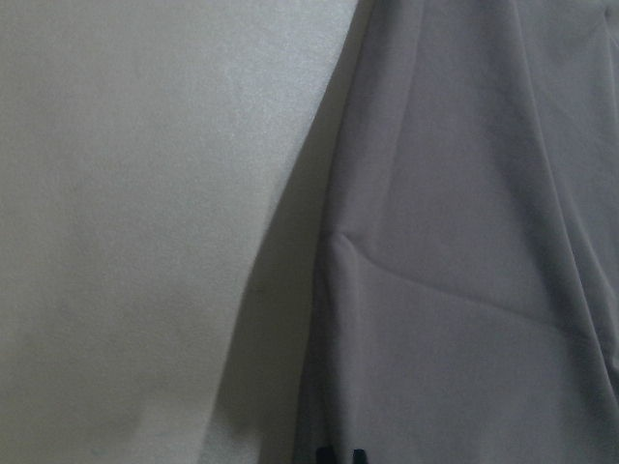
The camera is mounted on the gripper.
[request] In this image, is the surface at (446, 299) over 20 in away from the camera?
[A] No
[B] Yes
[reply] [A] No
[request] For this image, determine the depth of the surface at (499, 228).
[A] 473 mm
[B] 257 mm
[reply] [B] 257 mm
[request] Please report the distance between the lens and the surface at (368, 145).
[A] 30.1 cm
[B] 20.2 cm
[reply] [B] 20.2 cm
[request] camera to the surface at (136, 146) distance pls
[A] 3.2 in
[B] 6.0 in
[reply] [B] 6.0 in
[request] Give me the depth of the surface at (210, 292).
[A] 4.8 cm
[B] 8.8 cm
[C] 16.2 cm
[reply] [C] 16.2 cm
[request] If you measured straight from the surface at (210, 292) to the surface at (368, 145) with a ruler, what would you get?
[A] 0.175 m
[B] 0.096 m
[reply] [B] 0.096 m
